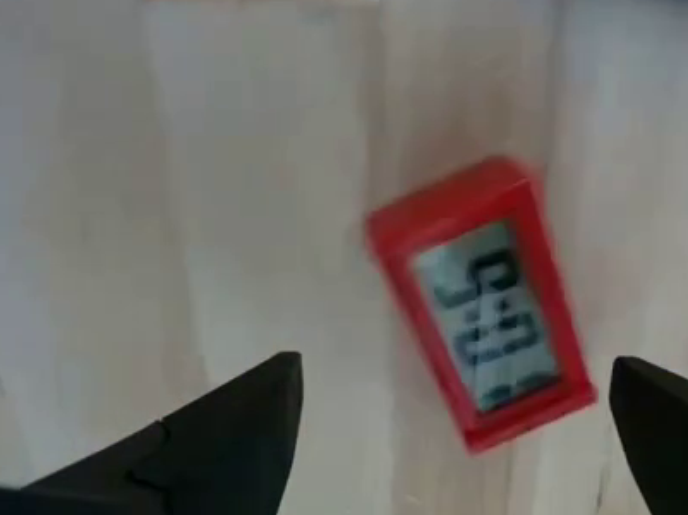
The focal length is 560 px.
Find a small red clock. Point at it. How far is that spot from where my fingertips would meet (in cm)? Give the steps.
Where the fingertips would meet: at (459, 377), depth ≈ 10.9 cm
Small red clock: at (458, 237), depth ≈ 11.5 cm
Ahead = object depth − fingertip depth = 11.5 − 10.9 = 0.6 cm
Right of the fingertips ≈ 0.0 cm
Down from the fingertips ≈ -2.8 cm
Straight-line distance = √(ahead² + right² + down²) = √(0.6² + 0.0² + (-2.8)²) = 2.9 cm
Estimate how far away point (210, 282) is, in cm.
12.4
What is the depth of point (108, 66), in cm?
10.3
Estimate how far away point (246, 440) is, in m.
0.078
